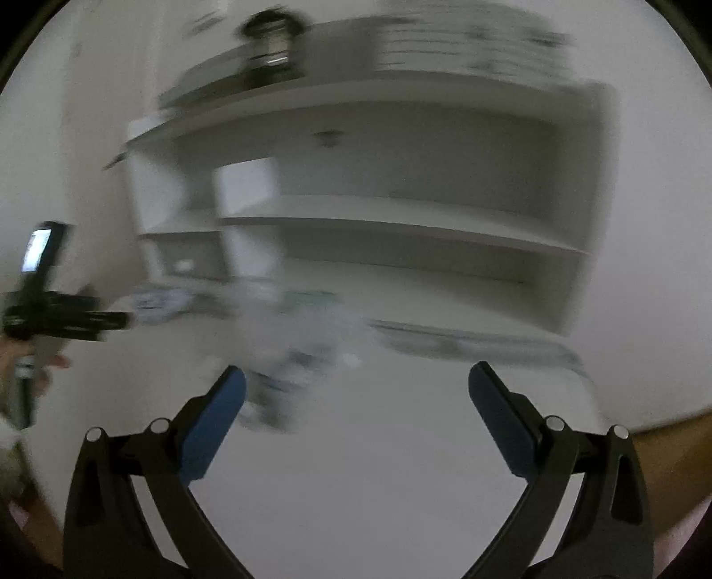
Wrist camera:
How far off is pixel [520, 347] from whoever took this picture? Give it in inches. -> 11.5
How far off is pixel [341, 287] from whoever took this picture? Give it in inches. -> 17.3
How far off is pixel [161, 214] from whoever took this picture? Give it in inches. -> 18.6
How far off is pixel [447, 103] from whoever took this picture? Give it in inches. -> 12.6
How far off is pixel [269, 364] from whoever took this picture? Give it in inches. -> 11.8
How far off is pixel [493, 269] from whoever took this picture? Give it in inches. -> 16.9
